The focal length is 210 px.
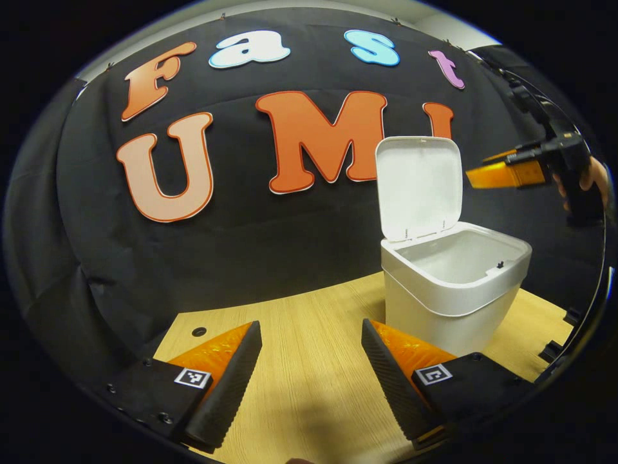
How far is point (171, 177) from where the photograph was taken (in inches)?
16.59

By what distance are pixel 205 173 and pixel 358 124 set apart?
429 millimetres

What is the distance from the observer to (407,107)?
0.491m

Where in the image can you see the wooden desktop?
(308, 399)

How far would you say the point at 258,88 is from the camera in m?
0.390

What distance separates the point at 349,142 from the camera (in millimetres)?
503

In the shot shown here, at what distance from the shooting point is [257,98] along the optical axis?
0.402m

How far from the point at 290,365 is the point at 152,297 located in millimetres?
518

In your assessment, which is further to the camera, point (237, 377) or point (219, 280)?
point (219, 280)

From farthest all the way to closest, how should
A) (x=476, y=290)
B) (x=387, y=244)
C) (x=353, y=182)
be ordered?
1. (x=353, y=182)
2. (x=387, y=244)
3. (x=476, y=290)

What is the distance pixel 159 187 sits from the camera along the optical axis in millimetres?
420

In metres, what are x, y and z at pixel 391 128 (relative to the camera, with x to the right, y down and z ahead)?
(0.247, -0.352, 0.510)

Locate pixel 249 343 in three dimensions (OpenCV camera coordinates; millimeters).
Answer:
(-37, 79, 108)

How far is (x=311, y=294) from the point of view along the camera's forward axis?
656 millimetres

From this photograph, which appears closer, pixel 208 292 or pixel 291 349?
pixel 291 349

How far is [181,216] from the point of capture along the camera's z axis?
18.30 inches

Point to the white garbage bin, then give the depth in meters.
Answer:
[452, 290], 0.176 meters

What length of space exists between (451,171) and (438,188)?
5.8 cm

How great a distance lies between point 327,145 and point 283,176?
150 millimetres
